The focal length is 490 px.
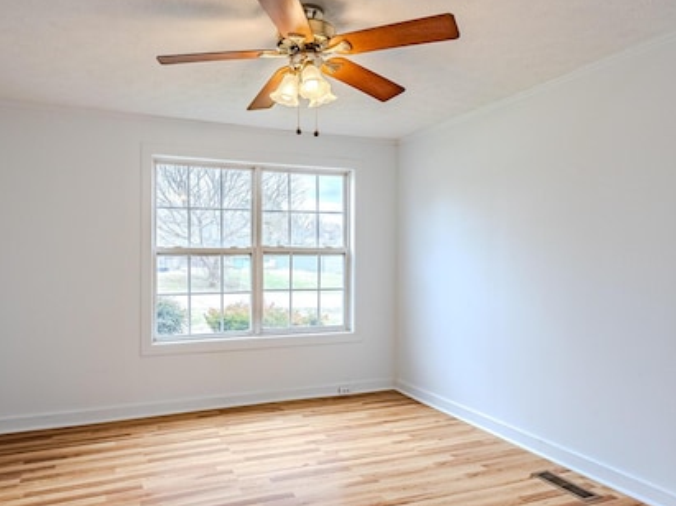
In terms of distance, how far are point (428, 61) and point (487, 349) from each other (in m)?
2.12

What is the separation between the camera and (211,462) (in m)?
2.97

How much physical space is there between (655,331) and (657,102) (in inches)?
47.1

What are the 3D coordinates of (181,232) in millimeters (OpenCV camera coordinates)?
(-1323, -171, 4007)

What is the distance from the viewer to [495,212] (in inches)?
148

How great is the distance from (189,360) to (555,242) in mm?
2818

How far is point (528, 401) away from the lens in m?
3.48

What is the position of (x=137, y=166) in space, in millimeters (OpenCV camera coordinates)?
(-1587, -678, 3726)

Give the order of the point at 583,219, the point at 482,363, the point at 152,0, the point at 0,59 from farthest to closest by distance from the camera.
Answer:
the point at 482,363, the point at 583,219, the point at 0,59, the point at 152,0

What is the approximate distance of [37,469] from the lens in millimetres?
2752

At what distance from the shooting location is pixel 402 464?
10.2 feet

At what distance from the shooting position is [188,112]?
3.67 metres

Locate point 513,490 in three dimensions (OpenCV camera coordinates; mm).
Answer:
(959, 1323, 2834)

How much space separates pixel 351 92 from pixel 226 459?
2.54m

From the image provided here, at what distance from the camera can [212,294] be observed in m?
4.12

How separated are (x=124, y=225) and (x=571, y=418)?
3367 millimetres

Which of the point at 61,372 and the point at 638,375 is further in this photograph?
the point at 61,372

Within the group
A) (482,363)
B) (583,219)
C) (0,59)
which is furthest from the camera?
(482,363)

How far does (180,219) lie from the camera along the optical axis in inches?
158

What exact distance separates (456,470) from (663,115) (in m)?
2.26

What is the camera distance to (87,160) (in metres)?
3.56

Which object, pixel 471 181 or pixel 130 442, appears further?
pixel 471 181

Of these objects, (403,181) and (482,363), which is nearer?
(482,363)
